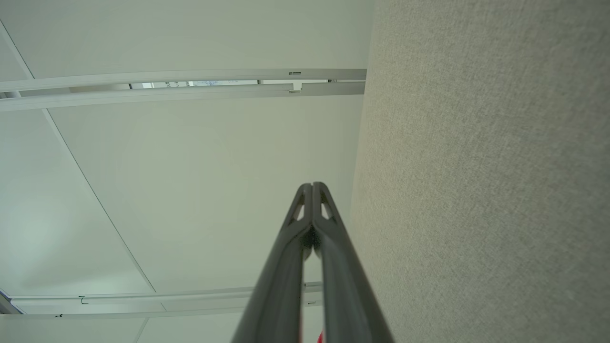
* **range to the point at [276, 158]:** 83.8 centimeters
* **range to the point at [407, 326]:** 27.5 centimeters
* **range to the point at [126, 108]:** 71.7 centimeters
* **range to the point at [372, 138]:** 36.3 centimeters
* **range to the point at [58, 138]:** 74.6 centimeters
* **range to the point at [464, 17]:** 16.5 centimeters
